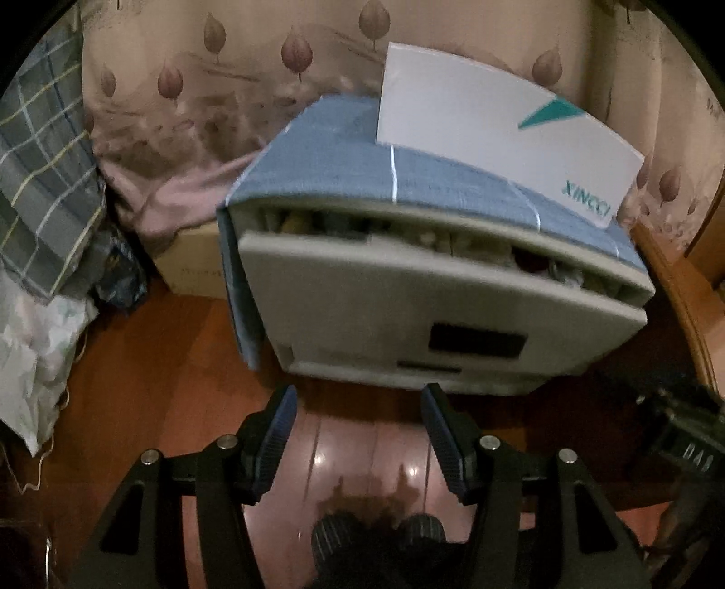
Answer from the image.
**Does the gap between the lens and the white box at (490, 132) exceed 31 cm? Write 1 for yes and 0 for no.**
0

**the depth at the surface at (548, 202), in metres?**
roughly 0.230 m

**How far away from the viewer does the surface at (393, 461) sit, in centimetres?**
roughly 49.7 cm

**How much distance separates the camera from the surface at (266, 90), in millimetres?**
roughly 386 mm

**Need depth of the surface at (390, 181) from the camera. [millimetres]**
roughly 195 mm

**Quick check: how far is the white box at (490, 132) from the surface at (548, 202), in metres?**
roughly 0.097 m

